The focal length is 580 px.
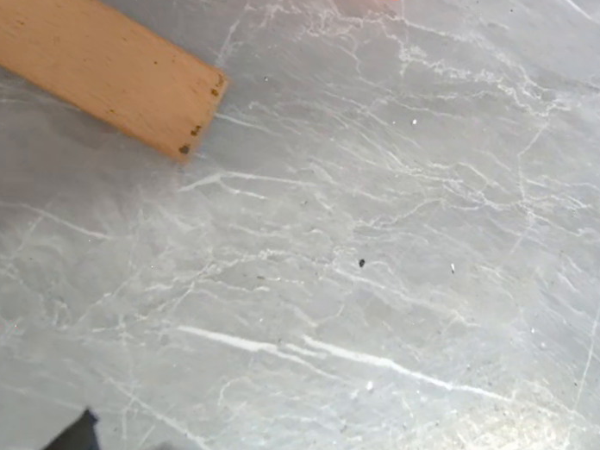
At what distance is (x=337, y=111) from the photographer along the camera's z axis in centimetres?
20.0

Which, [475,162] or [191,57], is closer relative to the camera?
[191,57]

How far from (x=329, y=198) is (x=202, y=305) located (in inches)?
2.05

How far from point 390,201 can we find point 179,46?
0.286 ft

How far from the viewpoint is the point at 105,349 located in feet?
0.637

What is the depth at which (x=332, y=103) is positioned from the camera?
7.88 inches

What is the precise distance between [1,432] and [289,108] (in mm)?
123

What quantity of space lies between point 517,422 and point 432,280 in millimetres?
60

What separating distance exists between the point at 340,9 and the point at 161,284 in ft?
0.344

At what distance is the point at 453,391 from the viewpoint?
21.4 centimetres

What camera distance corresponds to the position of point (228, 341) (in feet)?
0.654

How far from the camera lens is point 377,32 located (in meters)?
0.201

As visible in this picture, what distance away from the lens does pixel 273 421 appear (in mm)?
204

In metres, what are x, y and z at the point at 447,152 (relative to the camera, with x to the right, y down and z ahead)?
(0.055, -0.026, 0.209)

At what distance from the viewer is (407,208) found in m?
0.207

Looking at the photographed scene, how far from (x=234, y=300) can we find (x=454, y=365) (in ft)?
0.270

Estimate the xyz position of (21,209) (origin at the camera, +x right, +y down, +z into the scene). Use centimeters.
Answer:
(-8.2, -0.6, 18.8)

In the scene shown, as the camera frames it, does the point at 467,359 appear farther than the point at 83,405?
Yes

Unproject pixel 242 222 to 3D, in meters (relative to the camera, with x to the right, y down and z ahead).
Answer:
(-0.018, -0.002, 0.197)

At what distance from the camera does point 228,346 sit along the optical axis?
199 mm
